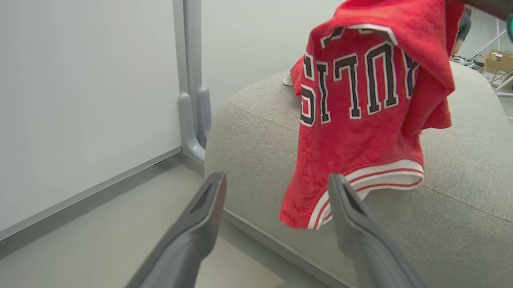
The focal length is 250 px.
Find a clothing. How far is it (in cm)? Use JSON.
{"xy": [370, 75], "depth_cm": 21.7}
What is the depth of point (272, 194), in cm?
42.7
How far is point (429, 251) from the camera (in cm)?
32.7
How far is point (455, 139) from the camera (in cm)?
38.3
